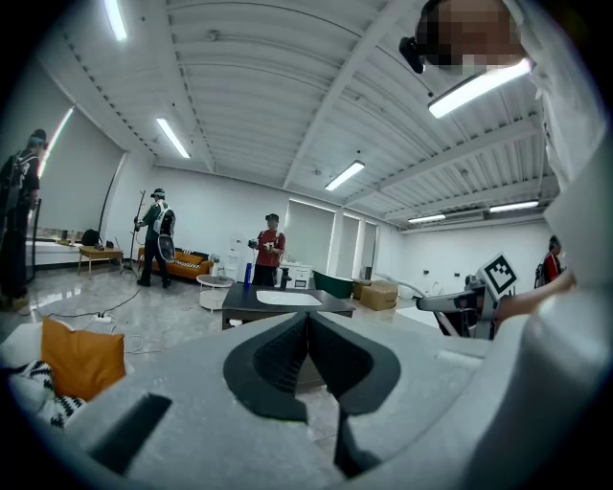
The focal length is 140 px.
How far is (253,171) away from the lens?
338.3 cm

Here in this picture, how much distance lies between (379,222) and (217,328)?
5.452 m

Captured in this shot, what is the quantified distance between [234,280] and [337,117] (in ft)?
9.605

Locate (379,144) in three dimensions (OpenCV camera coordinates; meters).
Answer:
(1.155, -1.541, 1.903)

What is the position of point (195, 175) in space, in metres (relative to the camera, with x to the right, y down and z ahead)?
(-3.005, -1.792, 3.142)

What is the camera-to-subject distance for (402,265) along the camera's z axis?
524.3 centimetres

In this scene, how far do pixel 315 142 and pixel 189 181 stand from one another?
343.0cm

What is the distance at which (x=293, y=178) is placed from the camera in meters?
3.520

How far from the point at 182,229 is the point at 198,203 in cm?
79.4

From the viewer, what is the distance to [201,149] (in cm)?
222.9

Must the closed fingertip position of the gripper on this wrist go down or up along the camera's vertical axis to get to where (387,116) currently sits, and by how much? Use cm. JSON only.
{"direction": "up", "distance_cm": 166.1}

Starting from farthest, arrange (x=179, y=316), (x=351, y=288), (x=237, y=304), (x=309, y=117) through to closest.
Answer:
(x=351, y=288) → (x=309, y=117) → (x=179, y=316) → (x=237, y=304)

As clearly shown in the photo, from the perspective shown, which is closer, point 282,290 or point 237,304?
point 237,304

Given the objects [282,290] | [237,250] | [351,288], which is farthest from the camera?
[351,288]

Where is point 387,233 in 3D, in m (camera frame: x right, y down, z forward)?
(3.057, -0.329, 5.080)

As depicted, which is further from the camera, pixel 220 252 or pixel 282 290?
pixel 220 252

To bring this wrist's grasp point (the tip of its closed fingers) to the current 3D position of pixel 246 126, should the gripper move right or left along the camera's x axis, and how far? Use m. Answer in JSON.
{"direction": "left", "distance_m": 0.994}

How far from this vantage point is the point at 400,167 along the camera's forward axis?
229.8 cm

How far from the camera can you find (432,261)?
13.531 feet

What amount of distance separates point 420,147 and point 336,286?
3.408 m

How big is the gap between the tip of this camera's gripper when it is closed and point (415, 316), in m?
1.903

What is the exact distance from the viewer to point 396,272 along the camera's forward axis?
5.174m

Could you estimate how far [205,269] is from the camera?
270.6 centimetres

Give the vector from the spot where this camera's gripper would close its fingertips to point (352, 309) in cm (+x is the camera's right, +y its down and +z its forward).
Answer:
(30.4, 41.0, 79.5)

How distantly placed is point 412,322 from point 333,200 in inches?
145.35

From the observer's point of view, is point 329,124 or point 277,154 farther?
point 277,154

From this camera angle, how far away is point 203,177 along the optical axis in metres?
3.222
